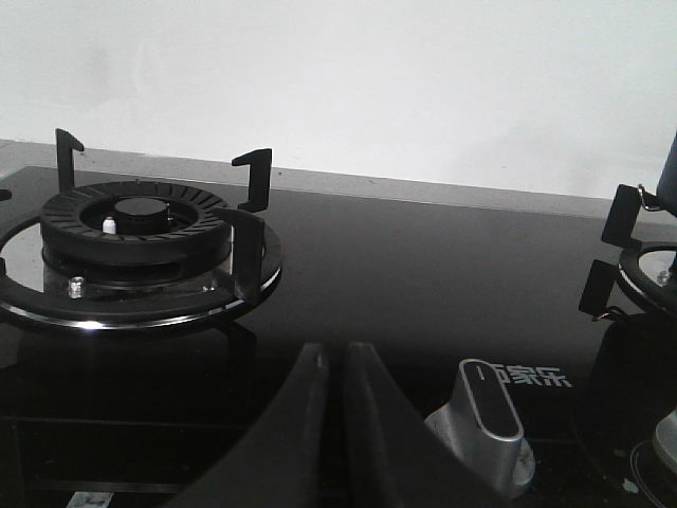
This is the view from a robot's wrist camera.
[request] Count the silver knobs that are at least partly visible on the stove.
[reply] two
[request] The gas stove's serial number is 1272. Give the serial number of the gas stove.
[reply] The gas stove's serial number is 1272.
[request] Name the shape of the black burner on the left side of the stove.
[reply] round
[request] What's the range from the camera to the silver knob at 485,422, in centimetres? No need to be exact.
[reply] 18 centimetres
[request] How far off is point 50,62 from whoever took this picture, in centimetres? No need to be exact.
[reply] 55 centimetres
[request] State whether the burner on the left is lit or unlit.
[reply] unlit
